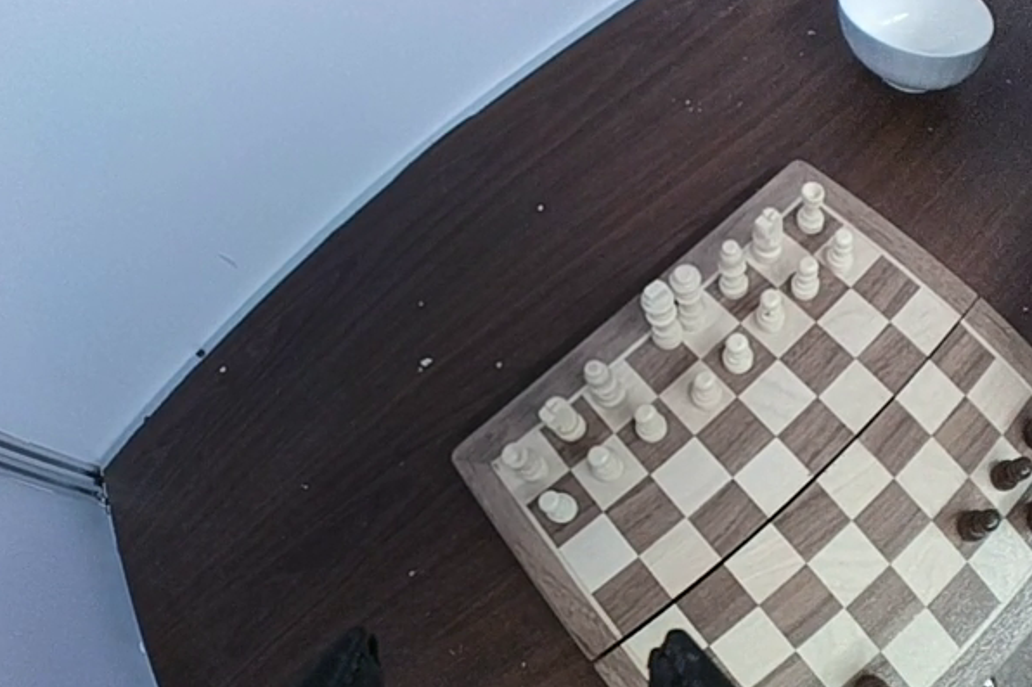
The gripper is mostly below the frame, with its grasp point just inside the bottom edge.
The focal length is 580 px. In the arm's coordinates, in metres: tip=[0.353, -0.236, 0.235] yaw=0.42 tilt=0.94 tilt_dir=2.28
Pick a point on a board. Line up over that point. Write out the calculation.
Board: at (783, 521)
Where the gripper would land: (666, 632)
Gap right in the image ≈ 0.065 m
Gap up in the image ≈ 0.050 m
Image right, in the arm's axes = (cos(yaw), sin(yaw)) = (cos(0.42), sin(0.42)) = (0.913, 0.408)
Image up, in the arm's axes = (-sin(yaw), cos(yaw)) = (-0.408, 0.913)
Move = gap right × image right + gap up × image up = 0.065 × (0.913, 0.408) + 0.050 × (-0.408, 0.913) = (0.039, 0.072) m
Goal = tip + move = (0.353, -0.236) + (0.039, 0.072) = (0.392, -0.164) m
Length of the move = √(0.039² + 0.072²) = 0.082 m
Lined up already (within 0.02 m)? 0.082 ≥ 0.02, so no
